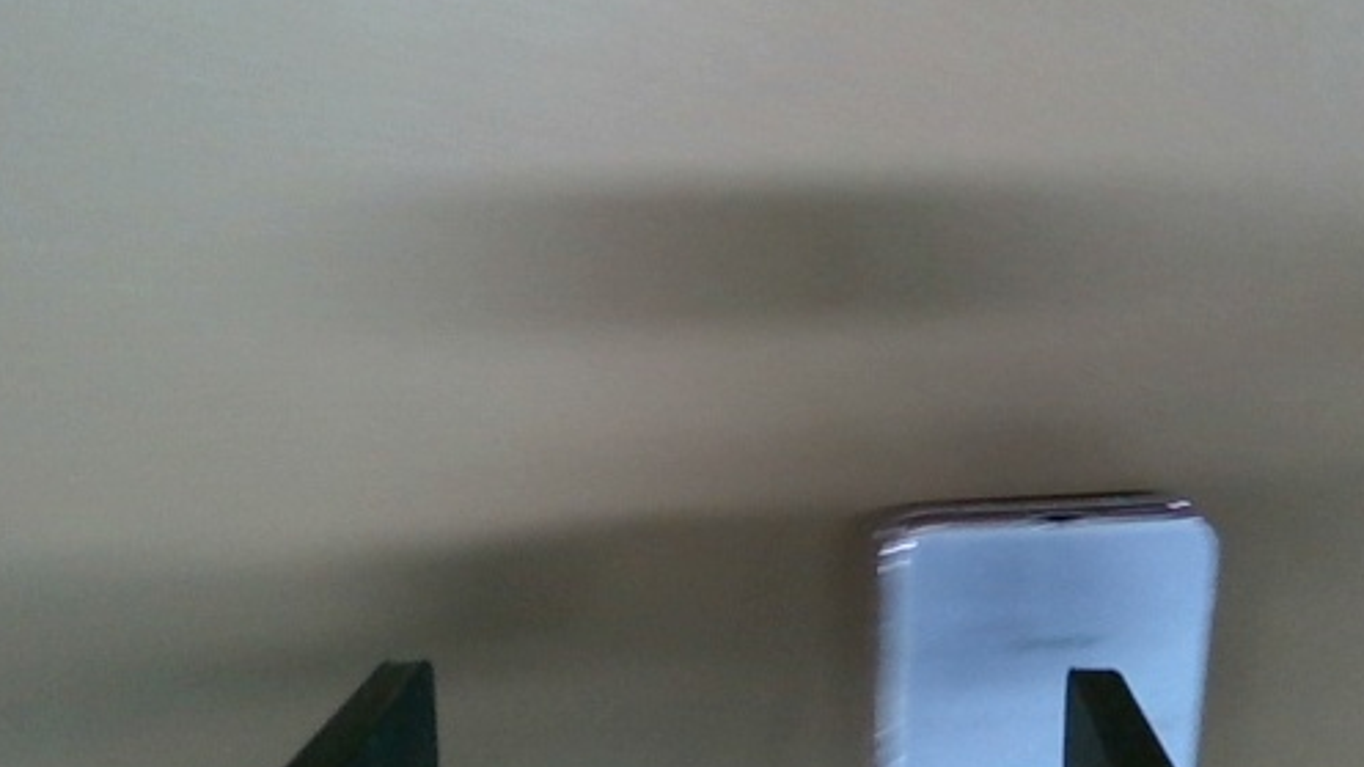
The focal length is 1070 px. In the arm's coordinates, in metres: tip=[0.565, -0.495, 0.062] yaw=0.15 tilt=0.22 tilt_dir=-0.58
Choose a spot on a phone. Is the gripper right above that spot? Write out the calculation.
Phone: pixel (1005, 592)
Spot straight below the gripper: (717, 494)
Gap right in the image ≈ 0.059 m
Gap up in the image ≈ -0.019 m
Image right, in the arm's axes = (cos(yaw), sin(yaw)) = (cos(0.15), sin(0.15)) = (0.989, 0.149)
Image up, in the arm's axes = (-sin(yaw), cos(yaw)) = (-0.149, 0.989)
Move = gap right · image right + gap up · image up = 0.059 · (0.989, 0.149) + (-0.019) · (-0.149, 0.989) = (0.061, -0.010) m
Target = tip + move = (0.565, -0.495) + (0.061, -0.010) = (0.626, -0.505) m
Distance to move = √(0.061² + (-0.010)²) = 0.062 m
Lined up (within 0.02 m)? 0.062 ≥ 0.02, so no
